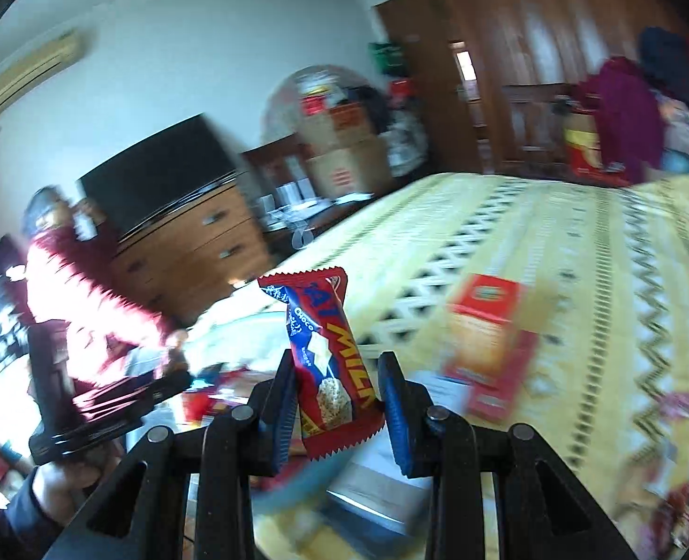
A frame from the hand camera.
(1) Estimate the camera's range to the spot at 163,219.
a. 1.04 m
b. 0.49 m
Solution: a.
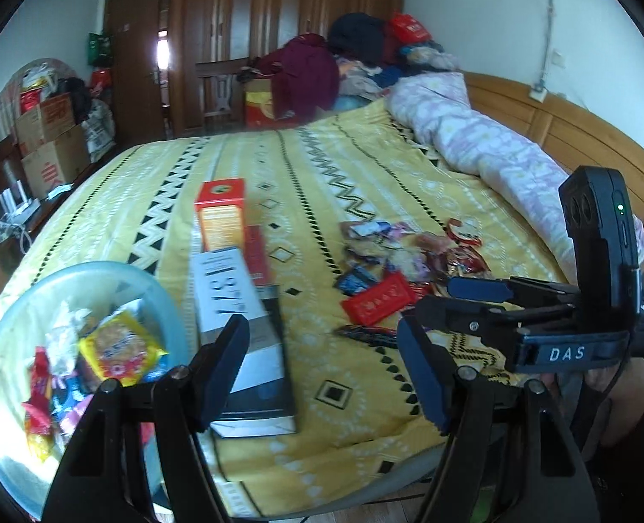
(2) Estimate the camera's range to the spot at 511,297.
a. 0.29 m
b. 0.16 m
Solution: b.
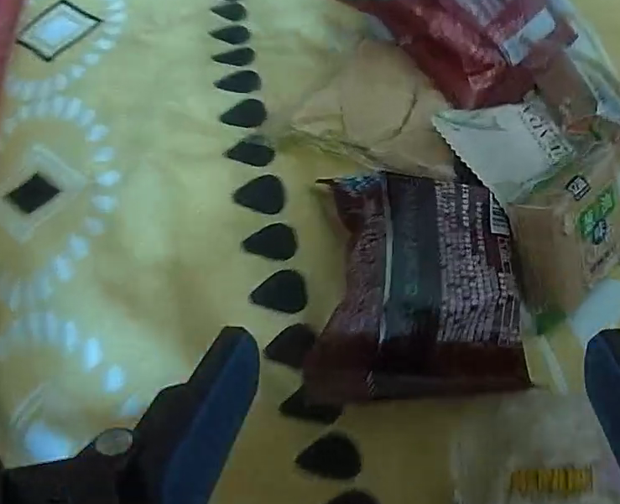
(3) Estimate the camera's range to the spot at 226,24.
a. 0.22 m
b. 0.12 m
Solution: a.
